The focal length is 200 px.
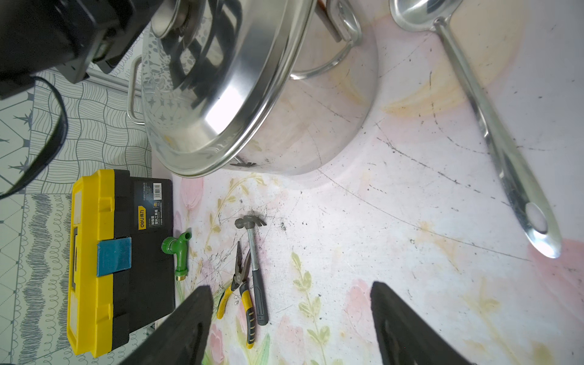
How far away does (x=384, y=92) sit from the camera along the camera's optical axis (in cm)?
24.8

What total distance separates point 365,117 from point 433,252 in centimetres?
15.8

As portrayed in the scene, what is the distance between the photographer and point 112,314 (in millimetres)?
422

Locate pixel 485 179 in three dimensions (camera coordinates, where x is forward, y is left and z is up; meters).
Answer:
(0.191, -0.184, -0.001)

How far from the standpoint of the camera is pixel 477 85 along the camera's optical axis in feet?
0.643

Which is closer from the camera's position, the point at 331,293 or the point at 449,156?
the point at 449,156

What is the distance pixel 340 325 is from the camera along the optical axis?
26.7 cm

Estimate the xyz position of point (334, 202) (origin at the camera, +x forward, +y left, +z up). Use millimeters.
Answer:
(280, -63, -31)

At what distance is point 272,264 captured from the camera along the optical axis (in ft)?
1.119

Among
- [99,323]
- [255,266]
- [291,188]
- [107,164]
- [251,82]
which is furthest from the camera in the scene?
[107,164]

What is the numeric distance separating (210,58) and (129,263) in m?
0.505

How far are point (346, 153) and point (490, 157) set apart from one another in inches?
5.50

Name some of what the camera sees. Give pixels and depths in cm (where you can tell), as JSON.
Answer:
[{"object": "spoon", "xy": [493, 135], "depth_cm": 18.9}, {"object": "steel pot", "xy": [315, 110]}]

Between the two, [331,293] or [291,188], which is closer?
[331,293]

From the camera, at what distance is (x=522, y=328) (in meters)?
0.173

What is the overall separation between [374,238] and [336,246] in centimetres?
5.1

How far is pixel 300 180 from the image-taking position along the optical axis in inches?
12.41

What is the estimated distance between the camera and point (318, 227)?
0.293 meters
